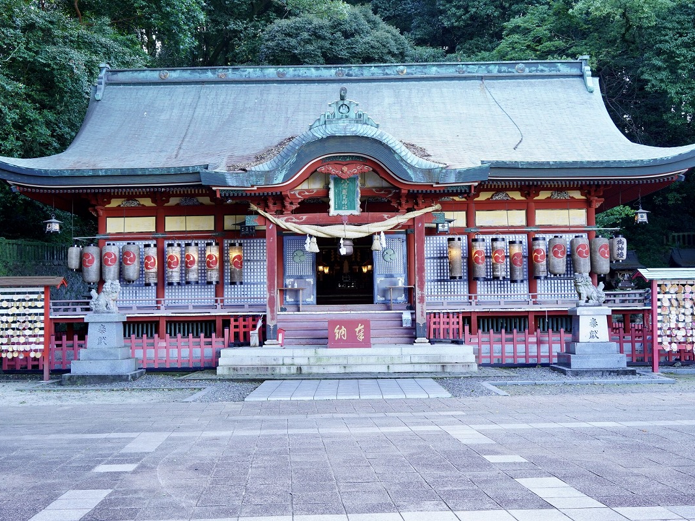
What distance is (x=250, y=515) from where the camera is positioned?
4503 millimetres

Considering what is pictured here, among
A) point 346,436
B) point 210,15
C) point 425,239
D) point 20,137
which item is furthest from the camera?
point 210,15

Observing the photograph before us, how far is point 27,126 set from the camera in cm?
1939

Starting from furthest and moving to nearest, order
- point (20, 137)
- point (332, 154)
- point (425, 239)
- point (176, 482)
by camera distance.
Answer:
point (20, 137), point (425, 239), point (332, 154), point (176, 482)

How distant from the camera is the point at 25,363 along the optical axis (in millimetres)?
14000

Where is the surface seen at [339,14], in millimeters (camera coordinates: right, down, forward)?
(-427, -13313, 30498)

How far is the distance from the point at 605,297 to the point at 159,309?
469 inches

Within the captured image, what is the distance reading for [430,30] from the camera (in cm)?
3519

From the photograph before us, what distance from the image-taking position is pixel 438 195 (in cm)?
1449

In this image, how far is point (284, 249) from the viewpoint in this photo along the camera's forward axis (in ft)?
56.1

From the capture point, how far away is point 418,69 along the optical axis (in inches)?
832

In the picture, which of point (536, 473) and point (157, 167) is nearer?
point (536, 473)

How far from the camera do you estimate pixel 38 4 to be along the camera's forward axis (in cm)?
2281

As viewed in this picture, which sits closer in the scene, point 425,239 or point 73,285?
point 425,239

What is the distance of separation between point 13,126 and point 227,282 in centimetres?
1024

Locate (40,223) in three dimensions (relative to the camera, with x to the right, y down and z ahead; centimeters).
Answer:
(-1322, -161, 2399)

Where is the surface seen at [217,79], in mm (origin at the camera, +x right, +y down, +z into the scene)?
(-4807, -6700, 20834)

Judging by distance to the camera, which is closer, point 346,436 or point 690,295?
point 346,436

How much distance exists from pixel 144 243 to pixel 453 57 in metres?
22.2

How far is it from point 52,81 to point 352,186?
46.6 feet

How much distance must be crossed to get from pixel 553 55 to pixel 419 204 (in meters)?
18.2

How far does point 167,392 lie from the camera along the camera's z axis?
36.9 ft

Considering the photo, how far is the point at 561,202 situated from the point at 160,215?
11977 millimetres
